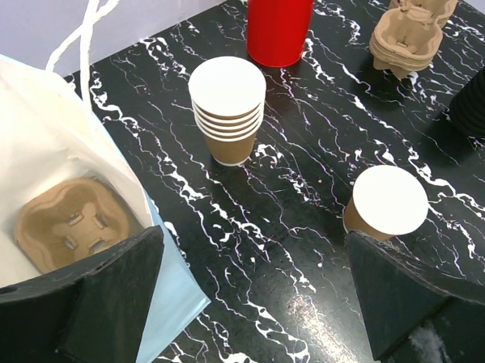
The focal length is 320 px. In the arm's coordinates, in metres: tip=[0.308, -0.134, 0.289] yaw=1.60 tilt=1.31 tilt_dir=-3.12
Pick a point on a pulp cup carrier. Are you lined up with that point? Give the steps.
Pulp cup carrier: at (69, 222)
Where the gripper would land if lowered vertically: (249, 306)
Error right in the picture ≈ -0.225 m
Error up in the picture ≈ 0.090 m
Picture right, in the arm's axes = (cos(yaw), sin(yaw)) = (cos(1.60), sin(1.60)) = (-0.029, 1.000)
Picture up, in the arm's axes = (-sin(yaw), cos(yaw)) = (-1.000, -0.029)
Move = error right · picture right + error up · picture up = -0.225 · (-0.029, 1.000) + 0.090 · (-1.000, -0.029) = (-0.083, -0.228) m
Goal = tip + move = (0.308, -0.134) + (-0.083, -0.228) = (0.225, -0.362) m
Length of the move = √((-0.083)² + (-0.228)²) = 0.243 m
Lined up (within 0.02 m)? 0.243 ≥ 0.02, so no
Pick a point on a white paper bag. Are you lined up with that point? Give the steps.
White paper bag: at (48, 154)
Where the gripper would land if lowered vertically: (249, 306)
Error right in the picture ≈ -0.209 m
Error up in the picture ≈ 0.128 m
Picture right, in the arm's axes = (cos(yaw), sin(yaw)) = (cos(1.60), sin(1.60)) = (-0.029, 1.000)
Picture up, in the arm's axes = (-sin(yaw), cos(yaw)) = (-1.000, -0.029)
Move = error right · picture right + error up · picture up = -0.209 · (-0.029, 1.000) + 0.128 · (-1.000, -0.029) = (-0.122, -0.213) m
Goal = tip + move = (0.308, -0.134) + (-0.122, -0.213) = (0.186, -0.347) m
Length of the move = √((-0.122)² + (-0.213)²) = 0.245 m
Lined up (within 0.02 m)? 0.245 ≥ 0.02, so no
